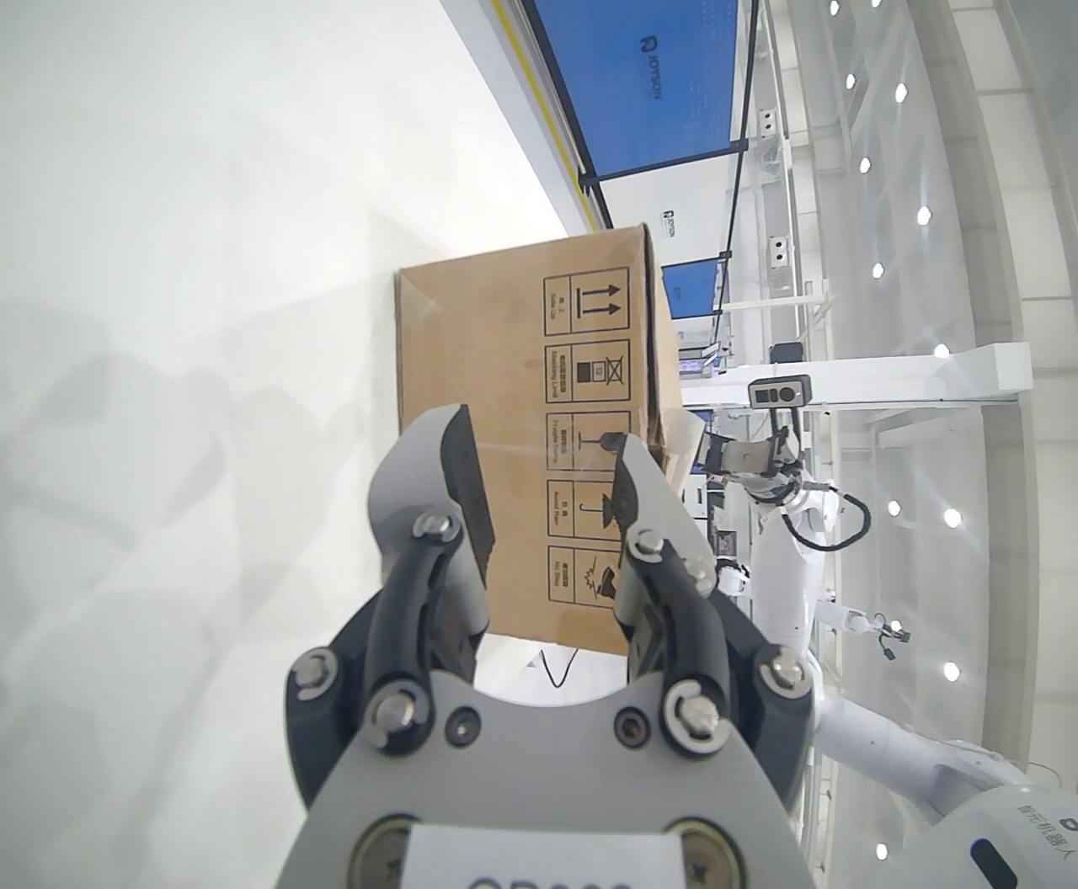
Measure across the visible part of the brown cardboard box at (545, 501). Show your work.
Actual size ~ 22.6 cm
Edges: (530, 246), (554, 641)
Apparent size = sqrt((554 - 530)**2 + (641 - 246)**2) = 396 px
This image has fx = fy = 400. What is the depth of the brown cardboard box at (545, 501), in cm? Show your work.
Depth = focal length * actual size / apparent size = 400 * 22.6 / 396 = 22.8 cm
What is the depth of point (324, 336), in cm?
21.2
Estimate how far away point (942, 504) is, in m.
5.339
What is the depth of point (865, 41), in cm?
521.9
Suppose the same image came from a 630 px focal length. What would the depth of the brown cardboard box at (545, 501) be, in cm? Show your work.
Depth = focal length * actual size / apparent size = 630 * 22.6 / 396 = 36.0 cm
